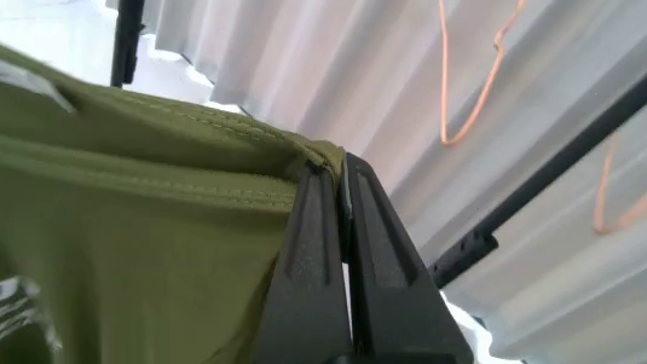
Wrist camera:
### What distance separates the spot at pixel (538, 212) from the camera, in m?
1.127 m, roughly.

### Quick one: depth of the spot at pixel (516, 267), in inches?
The depth is 48.5 in.

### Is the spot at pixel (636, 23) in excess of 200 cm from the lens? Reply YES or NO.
NO

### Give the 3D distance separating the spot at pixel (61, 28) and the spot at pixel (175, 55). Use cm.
Around 45.9 cm, point to point.

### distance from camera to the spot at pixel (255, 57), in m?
Around 1.507 m.

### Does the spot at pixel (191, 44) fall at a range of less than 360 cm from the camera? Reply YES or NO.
YES

